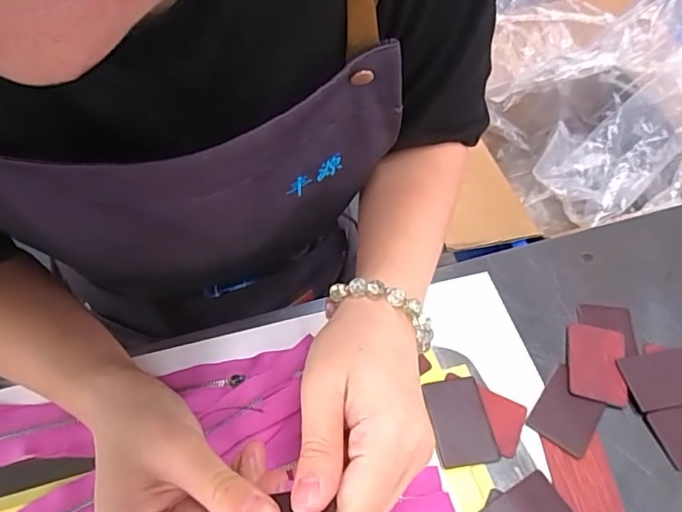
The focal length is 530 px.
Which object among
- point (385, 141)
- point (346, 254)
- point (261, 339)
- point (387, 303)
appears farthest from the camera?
point (346, 254)

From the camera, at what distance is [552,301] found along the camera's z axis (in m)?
0.380

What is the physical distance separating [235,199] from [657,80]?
602mm

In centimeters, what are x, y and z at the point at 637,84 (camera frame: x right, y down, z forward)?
(38.0, -22.1, 70.4)

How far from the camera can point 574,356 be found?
0.356m

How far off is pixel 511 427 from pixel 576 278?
0.421ft

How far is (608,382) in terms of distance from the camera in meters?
0.345

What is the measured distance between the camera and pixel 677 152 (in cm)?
58.2

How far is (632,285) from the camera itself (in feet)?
1.274

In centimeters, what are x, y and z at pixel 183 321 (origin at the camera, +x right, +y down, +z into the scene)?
(-13.2, 5.5, 43.2)

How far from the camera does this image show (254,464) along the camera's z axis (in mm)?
239

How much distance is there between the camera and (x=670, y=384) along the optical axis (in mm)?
346

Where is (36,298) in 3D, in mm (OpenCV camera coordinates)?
(-189, 26, 315)

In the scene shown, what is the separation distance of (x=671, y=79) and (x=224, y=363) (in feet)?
2.043

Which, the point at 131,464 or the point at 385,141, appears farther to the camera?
the point at 385,141

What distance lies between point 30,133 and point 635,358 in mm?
375

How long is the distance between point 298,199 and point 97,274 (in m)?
0.144

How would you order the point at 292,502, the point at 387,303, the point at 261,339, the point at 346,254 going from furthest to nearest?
the point at 346,254, the point at 261,339, the point at 387,303, the point at 292,502

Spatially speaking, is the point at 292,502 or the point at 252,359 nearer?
the point at 292,502

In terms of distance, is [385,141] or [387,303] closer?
[387,303]

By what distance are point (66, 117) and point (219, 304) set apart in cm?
22.6

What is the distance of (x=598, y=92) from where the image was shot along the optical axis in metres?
0.740

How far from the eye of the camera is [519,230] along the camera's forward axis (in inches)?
24.42
